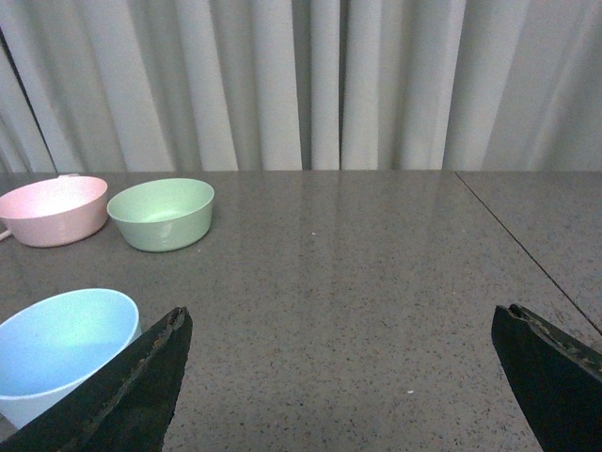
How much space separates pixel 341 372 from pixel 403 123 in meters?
0.467

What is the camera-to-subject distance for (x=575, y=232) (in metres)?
0.448

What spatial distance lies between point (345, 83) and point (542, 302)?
1.318 ft

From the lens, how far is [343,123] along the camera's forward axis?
60.5 centimetres

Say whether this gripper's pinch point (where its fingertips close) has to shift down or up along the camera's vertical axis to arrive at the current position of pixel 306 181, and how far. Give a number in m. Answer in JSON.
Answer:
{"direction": "up", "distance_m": 0.100}

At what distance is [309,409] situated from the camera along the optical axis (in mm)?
245

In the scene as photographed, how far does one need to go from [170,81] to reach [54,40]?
166 mm

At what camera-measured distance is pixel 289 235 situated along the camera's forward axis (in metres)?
0.441

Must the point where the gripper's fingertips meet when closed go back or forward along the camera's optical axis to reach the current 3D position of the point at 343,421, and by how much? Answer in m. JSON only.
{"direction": "forward", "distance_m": 0.137}

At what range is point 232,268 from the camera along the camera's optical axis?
0.383 metres

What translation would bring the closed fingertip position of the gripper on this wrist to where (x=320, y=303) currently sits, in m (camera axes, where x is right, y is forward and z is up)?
(0.009, 0.235, -0.043)

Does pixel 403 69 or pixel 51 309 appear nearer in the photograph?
pixel 51 309

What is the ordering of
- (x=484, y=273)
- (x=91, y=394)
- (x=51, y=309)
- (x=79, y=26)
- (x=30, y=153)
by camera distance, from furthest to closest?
(x=30, y=153) → (x=79, y=26) → (x=484, y=273) → (x=51, y=309) → (x=91, y=394)

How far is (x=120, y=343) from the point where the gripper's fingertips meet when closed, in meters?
0.189

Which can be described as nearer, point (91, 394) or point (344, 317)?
point (91, 394)

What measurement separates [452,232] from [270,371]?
0.289 m

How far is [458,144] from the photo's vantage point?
2.043 feet

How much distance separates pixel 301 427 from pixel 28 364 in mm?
167

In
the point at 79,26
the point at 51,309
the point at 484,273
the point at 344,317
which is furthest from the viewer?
the point at 79,26

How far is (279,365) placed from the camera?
0.276 metres

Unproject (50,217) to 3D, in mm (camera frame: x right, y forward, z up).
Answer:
(-268, 396, 13)

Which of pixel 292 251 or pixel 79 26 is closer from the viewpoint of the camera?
pixel 292 251

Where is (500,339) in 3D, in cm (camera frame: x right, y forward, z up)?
(5.2, 9.6, -2.8)

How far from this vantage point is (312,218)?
18.88 inches

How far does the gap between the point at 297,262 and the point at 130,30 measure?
1.359 feet

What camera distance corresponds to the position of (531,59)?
562 mm

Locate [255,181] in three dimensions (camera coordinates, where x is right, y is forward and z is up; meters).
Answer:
(-0.073, 0.592, 0.077)
